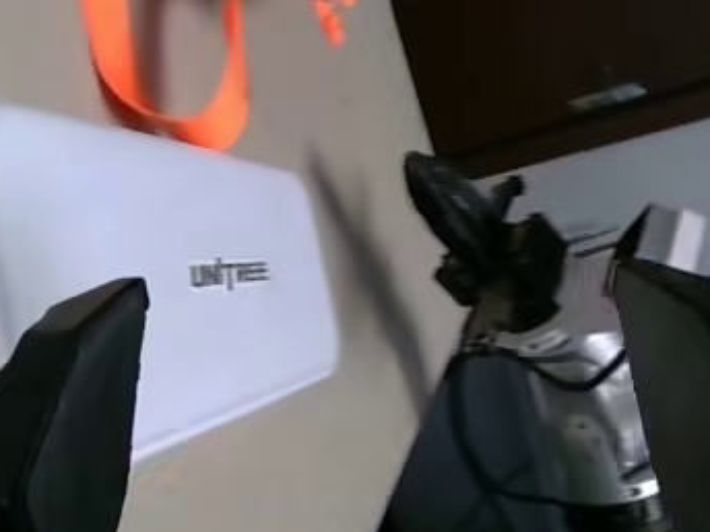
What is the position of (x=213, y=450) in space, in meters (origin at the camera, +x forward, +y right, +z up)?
(0.274, -0.048, -0.062)

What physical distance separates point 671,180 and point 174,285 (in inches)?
87.92

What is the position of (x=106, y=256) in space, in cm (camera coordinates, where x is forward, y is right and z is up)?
(19.8, -6.1, 0.2)

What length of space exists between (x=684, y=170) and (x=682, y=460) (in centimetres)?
231.1

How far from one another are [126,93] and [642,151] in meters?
2.164

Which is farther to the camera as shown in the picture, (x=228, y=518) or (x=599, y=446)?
(x=599, y=446)

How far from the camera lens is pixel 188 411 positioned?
8.78 inches

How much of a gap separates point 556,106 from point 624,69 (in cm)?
19.6

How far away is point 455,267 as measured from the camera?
456 millimetres

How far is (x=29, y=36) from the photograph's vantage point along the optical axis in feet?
0.777

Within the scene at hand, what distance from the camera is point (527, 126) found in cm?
228.9

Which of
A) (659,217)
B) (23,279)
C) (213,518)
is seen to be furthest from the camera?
(659,217)

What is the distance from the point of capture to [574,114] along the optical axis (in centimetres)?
224.7

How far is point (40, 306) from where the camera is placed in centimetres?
17.3

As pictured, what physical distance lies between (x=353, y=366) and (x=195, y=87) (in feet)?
0.582

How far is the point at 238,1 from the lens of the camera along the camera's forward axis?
0.296 m

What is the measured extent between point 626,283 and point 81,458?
78mm

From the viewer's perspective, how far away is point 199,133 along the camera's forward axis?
10.85 inches

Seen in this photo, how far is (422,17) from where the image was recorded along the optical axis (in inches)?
89.05

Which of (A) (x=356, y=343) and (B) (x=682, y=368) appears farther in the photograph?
(A) (x=356, y=343)

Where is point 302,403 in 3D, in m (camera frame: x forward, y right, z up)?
(0.357, -0.023, -0.060)

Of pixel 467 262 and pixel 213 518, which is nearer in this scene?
pixel 213 518

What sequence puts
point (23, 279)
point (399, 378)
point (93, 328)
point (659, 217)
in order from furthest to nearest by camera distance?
1. point (399, 378)
2. point (659, 217)
3. point (23, 279)
4. point (93, 328)
